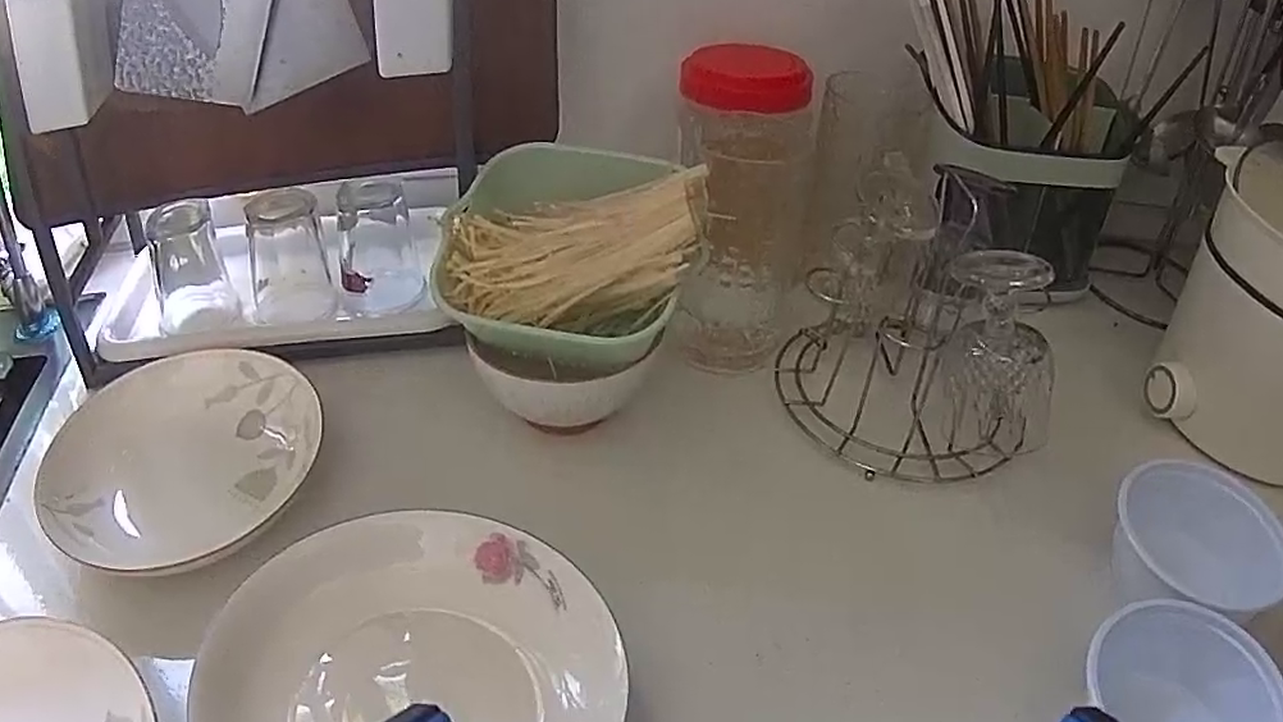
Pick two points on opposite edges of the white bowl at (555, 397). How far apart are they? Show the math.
Physical size ~ 8.8 cm
Edge pixels: (483, 384), (639, 388)
Apparent size = sqrt((639 - 483)**2 + (388 - 384)**2) = 156 px
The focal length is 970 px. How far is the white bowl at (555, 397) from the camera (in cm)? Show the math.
Distance from the camera = focal length * physical size / apparent size = 970 * 8.8 / 156 = 54.7 cm
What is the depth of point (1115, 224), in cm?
82.7
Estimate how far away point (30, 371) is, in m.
0.55
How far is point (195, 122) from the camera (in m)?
0.52
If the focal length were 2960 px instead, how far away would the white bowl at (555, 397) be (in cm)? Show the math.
Distance from the camera = focal length * physical size / apparent size = 2960 * 8.8 / 156 = 167.0 cm
